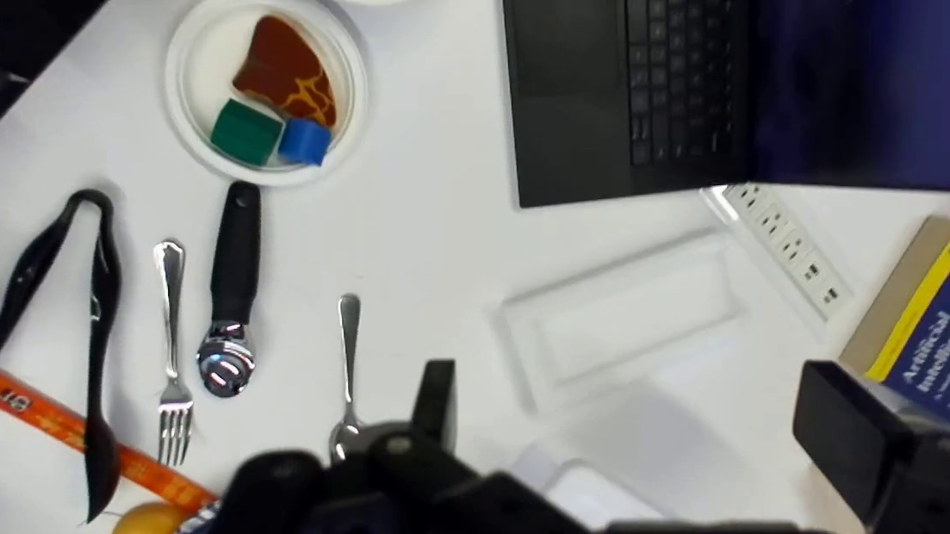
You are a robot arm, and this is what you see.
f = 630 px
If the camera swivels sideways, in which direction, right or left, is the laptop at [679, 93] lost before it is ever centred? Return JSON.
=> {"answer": "left"}
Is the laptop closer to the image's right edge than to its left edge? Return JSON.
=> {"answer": "yes"}
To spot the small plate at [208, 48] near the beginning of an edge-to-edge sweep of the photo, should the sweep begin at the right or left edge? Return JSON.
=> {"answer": "left"}
